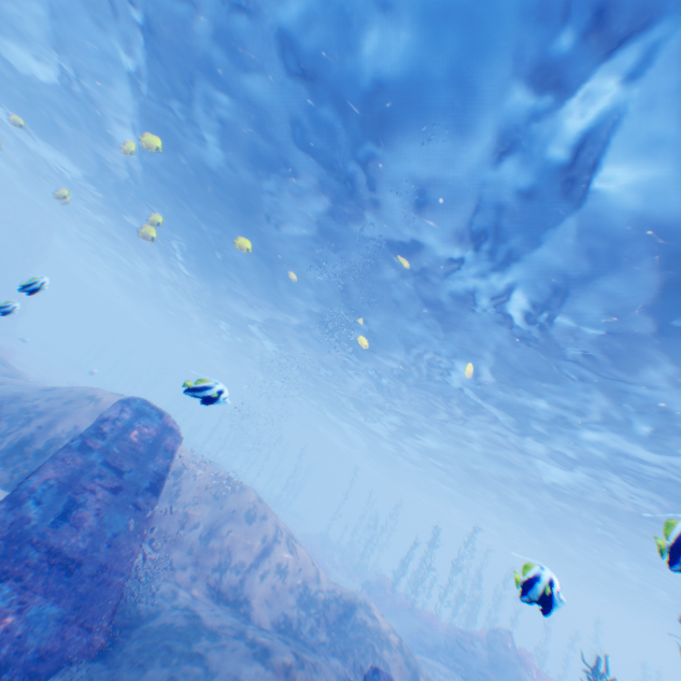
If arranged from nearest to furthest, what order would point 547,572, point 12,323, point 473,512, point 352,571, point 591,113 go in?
point 547,572, point 591,113, point 352,571, point 12,323, point 473,512

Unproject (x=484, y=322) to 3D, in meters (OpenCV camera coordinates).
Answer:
(5.57, -0.71, 13.34)

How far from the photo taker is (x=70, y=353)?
6393cm

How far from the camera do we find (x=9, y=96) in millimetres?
19501

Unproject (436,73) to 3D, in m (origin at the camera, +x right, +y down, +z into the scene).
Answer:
(2.07, -5.77, 7.43)

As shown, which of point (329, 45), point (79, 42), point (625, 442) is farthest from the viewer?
point (625, 442)

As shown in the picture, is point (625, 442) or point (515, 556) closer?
point (625, 442)

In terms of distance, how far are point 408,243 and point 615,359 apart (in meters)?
7.82

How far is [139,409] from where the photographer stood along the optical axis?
8.59 metres

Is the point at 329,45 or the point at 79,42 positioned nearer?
the point at 329,45

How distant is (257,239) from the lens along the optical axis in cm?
1759

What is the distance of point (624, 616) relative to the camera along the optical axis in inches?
2011

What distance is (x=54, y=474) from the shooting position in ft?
20.7

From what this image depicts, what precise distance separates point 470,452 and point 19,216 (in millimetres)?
50558

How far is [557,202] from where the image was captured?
27.1 ft

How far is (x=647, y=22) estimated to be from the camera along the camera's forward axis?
5356mm

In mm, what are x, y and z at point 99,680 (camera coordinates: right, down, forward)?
(-3221, 4538, 4604)

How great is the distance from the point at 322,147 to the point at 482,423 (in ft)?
59.1

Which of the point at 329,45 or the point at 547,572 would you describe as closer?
the point at 547,572

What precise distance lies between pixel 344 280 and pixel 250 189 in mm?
5634

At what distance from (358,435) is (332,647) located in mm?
39402

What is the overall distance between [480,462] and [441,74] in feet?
89.4

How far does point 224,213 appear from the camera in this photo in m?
17.3
